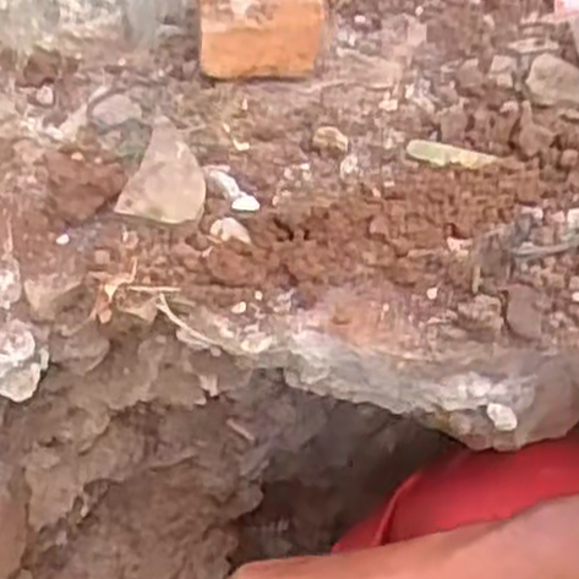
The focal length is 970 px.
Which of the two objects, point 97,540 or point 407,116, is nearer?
point 407,116

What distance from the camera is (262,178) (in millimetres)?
473

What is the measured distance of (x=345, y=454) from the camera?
59.8 cm

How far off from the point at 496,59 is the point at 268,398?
0.221 m

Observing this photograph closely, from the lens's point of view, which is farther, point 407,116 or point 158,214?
point 407,116

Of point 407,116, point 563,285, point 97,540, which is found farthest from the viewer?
point 97,540

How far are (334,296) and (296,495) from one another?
0.746 ft

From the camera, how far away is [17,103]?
1.732ft

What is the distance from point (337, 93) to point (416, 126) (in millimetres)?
54

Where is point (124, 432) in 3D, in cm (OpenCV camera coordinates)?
(-8.9, 7.7, 51.3)

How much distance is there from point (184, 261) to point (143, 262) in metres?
0.018

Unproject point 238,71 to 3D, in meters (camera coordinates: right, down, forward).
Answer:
(-0.028, -0.116, 0.522)

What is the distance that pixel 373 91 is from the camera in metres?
0.526

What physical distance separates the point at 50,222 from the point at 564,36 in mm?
294

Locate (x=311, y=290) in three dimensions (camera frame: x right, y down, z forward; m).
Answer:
(0.009, 0.001, 0.412)

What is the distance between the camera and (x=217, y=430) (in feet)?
1.857

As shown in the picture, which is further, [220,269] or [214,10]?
[214,10]

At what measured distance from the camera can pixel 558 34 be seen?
1.774 feet

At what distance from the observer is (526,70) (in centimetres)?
50.6

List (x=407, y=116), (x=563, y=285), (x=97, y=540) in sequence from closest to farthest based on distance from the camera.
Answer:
(x=563, y=285)
(x=407, y=116)
(x=97, y=540)

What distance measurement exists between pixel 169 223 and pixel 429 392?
0.139 m

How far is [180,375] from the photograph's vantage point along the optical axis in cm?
46.1

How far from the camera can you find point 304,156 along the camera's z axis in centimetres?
48.7
